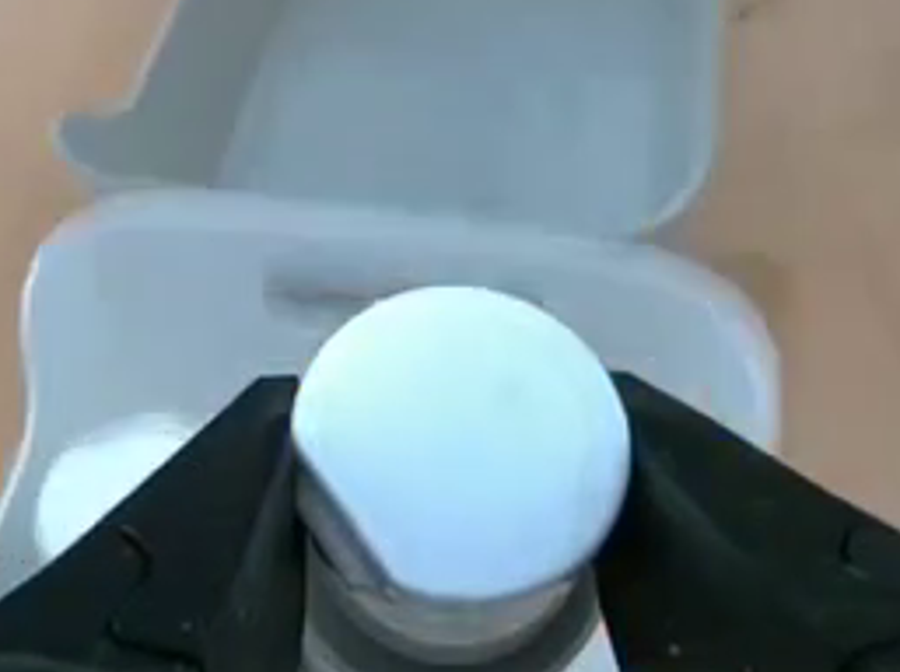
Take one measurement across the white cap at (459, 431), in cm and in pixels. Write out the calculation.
Physical size: about 2.5 cm
Edges: (435, 287), (489, 601)
Size in the image = sqrt((489 - 435)^2 + (601 - 287)^2) = 319 px
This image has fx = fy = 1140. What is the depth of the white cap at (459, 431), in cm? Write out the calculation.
Distance from the camera = focal length * physical size / size in the image = 1140 * 2.5 / 319 = 8.9 cm
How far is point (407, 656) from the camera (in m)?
0.092
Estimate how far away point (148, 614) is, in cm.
6.3
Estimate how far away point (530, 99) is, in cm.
33.7
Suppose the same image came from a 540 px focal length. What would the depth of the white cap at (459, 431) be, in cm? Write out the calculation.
Distance from the camera = focal length * physical size / size in the image = 540 * 2.5 / 319 = 4.2 cm
